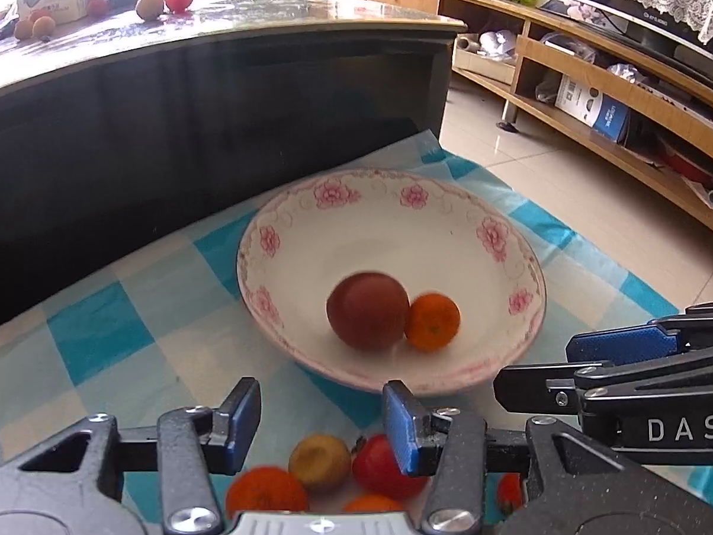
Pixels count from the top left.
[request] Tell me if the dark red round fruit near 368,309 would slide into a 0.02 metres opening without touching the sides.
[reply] no
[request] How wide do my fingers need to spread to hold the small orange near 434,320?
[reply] 0.027 metres
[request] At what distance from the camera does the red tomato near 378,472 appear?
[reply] 0.175 metres
